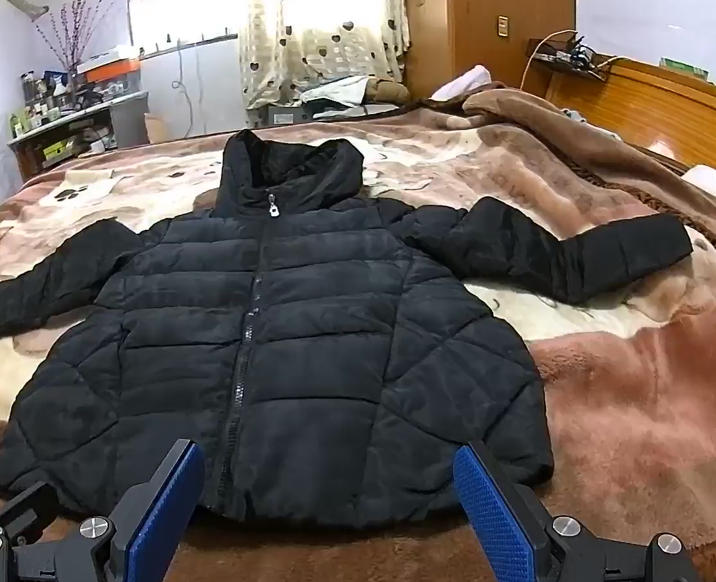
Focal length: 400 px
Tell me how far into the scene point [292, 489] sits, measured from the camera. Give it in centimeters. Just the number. 23.7
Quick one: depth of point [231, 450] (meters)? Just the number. 0.263
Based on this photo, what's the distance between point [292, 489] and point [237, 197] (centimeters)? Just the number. 52.7
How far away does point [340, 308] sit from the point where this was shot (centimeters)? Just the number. 41.2
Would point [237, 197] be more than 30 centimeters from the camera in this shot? yes
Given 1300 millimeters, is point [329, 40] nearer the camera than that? no
